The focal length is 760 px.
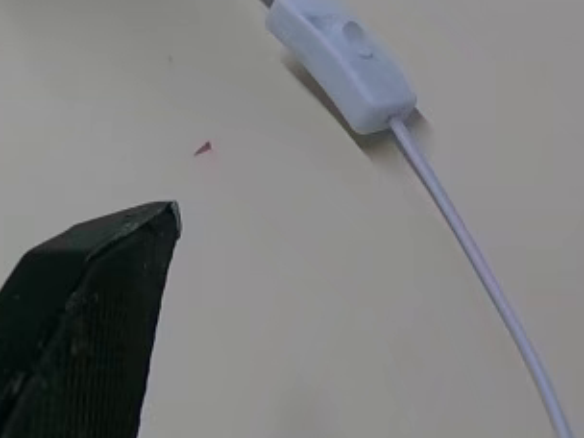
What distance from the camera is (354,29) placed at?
0.246m

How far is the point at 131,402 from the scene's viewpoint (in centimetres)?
8.8

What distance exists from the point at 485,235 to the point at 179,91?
116 mm

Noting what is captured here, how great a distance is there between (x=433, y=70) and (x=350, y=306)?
10.0 cm

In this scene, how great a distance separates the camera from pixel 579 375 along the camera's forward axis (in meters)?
0.195

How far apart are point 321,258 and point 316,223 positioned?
1.3 cm

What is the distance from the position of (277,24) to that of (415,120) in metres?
0.057

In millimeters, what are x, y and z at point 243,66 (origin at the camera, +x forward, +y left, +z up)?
(271, 17, 55)

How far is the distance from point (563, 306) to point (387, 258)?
5.2 centimetres

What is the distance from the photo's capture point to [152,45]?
27.8 cm

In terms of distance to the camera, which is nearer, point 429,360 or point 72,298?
point 72,298

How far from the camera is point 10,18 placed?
290mm

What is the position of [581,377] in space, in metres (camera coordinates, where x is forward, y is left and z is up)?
(0.195, -0.075, -0.041)

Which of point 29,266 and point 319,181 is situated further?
point 319,181

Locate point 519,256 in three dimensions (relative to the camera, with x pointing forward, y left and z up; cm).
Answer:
(22.0, -6.7, -1.1)

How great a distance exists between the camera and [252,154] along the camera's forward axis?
0.817 ft

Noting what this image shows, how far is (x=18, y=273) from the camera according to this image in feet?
0.255

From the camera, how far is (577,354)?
19.9 cm

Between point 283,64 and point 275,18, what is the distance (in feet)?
0.080

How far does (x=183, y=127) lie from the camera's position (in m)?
0.257
